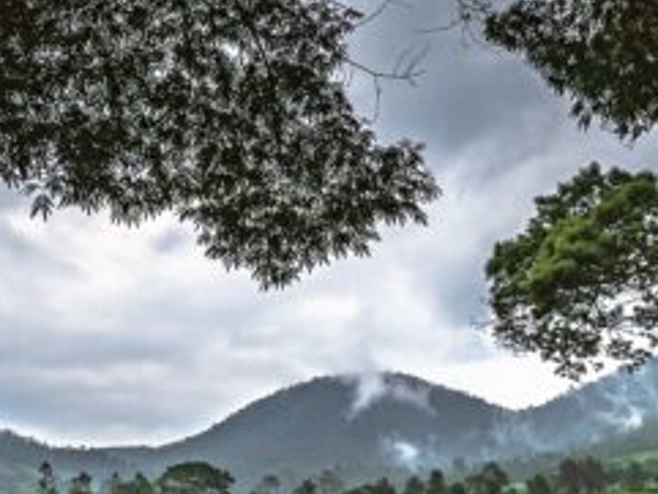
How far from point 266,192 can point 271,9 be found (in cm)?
185

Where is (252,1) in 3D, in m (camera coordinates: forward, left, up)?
(8.37, 0.67, 2.35)

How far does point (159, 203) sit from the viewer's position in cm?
906

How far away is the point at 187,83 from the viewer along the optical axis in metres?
8.69

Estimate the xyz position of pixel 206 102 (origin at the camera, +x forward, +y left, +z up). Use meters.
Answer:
(8.81, 1.19, 1.44)

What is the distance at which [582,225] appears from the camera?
16520 mm

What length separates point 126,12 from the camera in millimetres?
8465

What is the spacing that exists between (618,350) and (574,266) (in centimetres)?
291

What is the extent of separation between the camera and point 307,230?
897 centimetres

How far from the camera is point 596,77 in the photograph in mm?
7829

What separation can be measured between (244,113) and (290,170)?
0.74m

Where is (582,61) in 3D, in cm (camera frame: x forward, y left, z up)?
(786, -253, 180)

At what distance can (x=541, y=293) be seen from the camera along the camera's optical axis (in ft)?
53.6

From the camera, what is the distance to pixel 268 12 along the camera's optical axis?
8.41 m

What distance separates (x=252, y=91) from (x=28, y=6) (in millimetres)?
2085

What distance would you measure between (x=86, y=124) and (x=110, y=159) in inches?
15.8

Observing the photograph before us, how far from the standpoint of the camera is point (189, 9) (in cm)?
847
